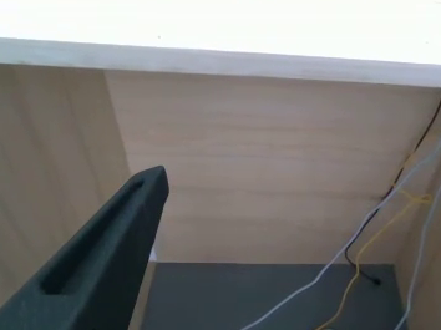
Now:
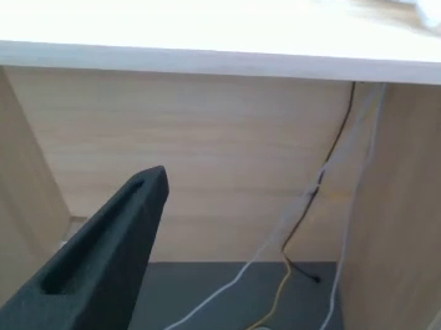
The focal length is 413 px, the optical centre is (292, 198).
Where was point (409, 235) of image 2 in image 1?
out of view
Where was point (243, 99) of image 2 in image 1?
[334, 103]
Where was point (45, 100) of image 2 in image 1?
[139, 103]
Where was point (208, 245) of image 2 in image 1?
[272, 248]
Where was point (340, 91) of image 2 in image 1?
[428, 97]
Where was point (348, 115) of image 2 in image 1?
[433, 120]
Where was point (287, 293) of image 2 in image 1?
[350, 295]
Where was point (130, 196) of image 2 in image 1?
on the gripper
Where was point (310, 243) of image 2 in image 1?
[373, 246]
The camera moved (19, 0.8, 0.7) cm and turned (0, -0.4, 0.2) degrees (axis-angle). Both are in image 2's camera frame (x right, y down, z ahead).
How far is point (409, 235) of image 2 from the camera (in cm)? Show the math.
Same point in image 1: out of view, so can't triangulate
Depth by eye ≈ 69.6 cm
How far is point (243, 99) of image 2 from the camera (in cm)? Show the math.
Same point in image 1: (334, 103)
Lens distortion: small
With the camera's turn undone = (334, 103) rotated by (0, 0.4, -0.2) degrees = (337, 103)
Shift in x = 337 - 243 = 94 px
Pixels from centre = 337 - 292 = 45 px
Depth = (focal length * move right - pixels from centre * move ahead) / shift = (413 * 19 - 45 * 0.7) / 94 = (7847 - 31.5) / 94 = 7815.5 / 94 = 83.1 cm
